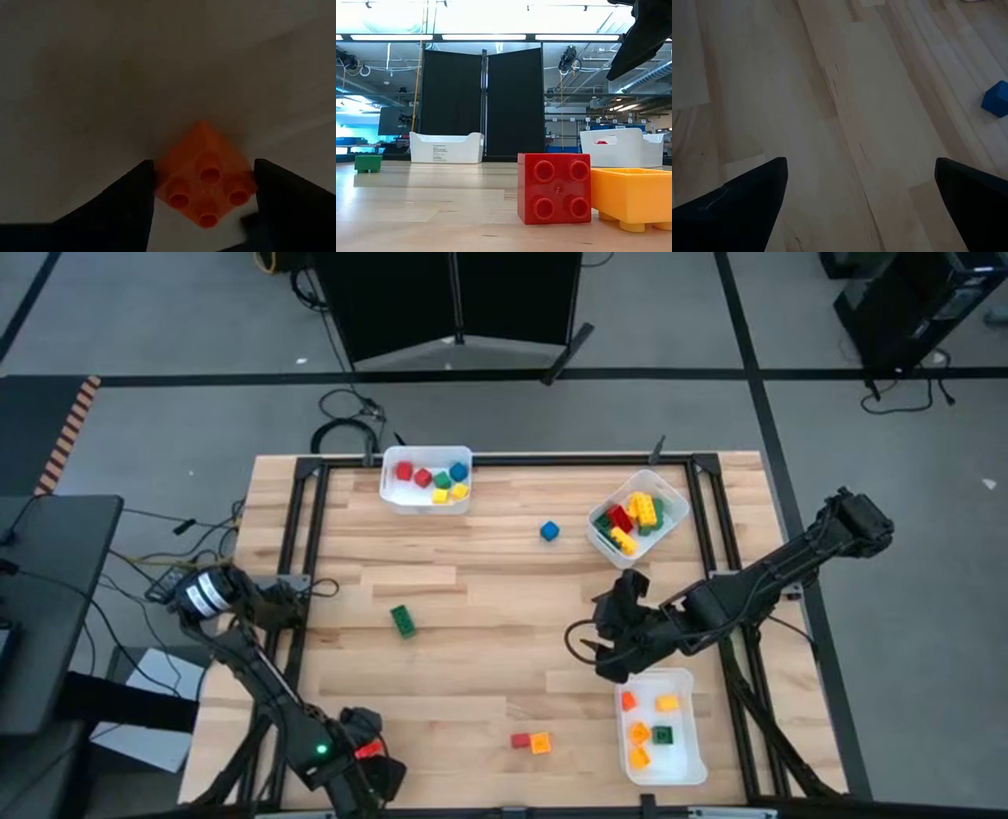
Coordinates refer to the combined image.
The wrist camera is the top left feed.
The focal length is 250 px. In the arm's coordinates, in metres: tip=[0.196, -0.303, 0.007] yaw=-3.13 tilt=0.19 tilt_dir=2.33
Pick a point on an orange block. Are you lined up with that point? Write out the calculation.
Orange block: pixel (204, 181)
Where the gripper would land: (206, 170)
Gap right in the image ≈ -0.004 m
Gap up in the image ≈ 0.006 m, after correcting for the viewing angle (in raw pixels, the point is below the landing spot)
Image right, in the arm's axes = (cos(yaw), sin(yaw)) = (cos(-3.13), sin(-3.13)) = (-1.000, -0.012)
Image up, in the arm's axes = (-sin(yaw), cos(yaw)) = (0.012, -1.000)
Move = gap right × image right + gap up × image up = -0.004 × (-1.000, -0.012) + 0.006 × (0.012, -1.000) = (0.004, -0.006) m
Target = tip + move = (0.196, -0.303) + (0.004, -0.006) = (0.200, -0.309) m
Distance to move = √(0.004² + (-0.006)²) = 0.007 m
Lined up (within 0.02 m)? 0.007 < 0.02, so yes
